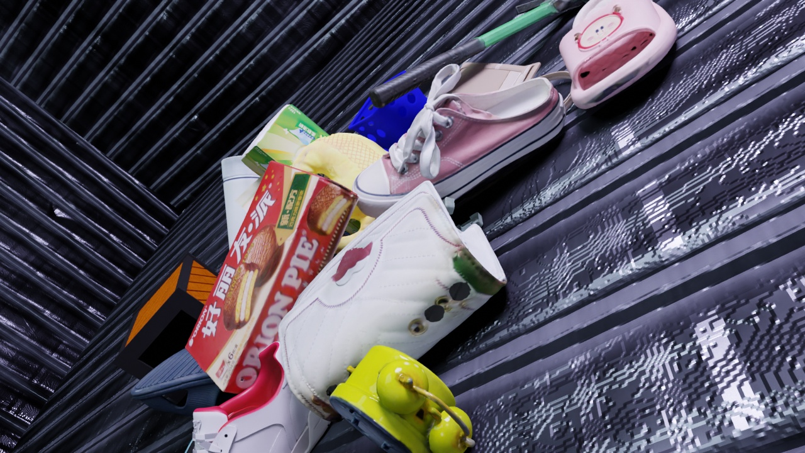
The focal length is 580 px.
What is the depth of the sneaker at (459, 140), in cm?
58.6
